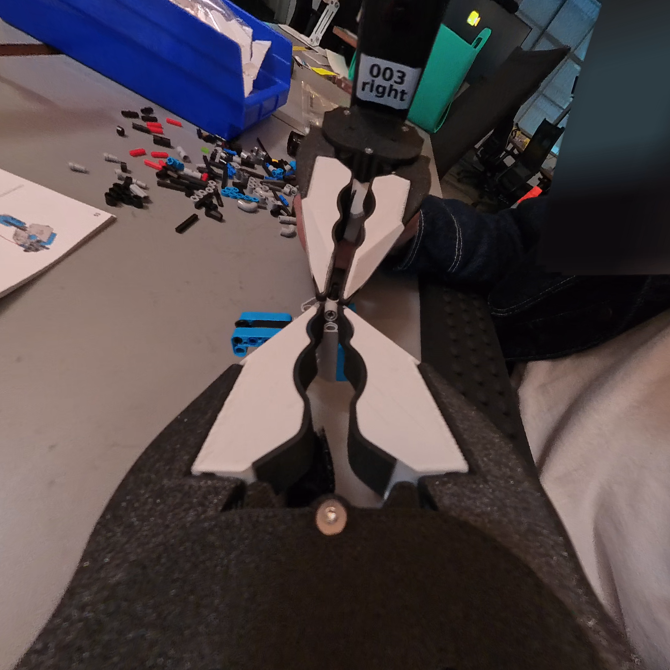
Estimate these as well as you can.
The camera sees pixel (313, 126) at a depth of 7.7 inches.
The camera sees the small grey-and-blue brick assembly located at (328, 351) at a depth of 5.9 inches.
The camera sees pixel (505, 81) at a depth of 32.0 inches.
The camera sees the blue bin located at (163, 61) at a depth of 12.5 inches.
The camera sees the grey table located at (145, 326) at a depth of 7.2 inches.
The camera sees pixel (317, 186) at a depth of 6.8 inches.
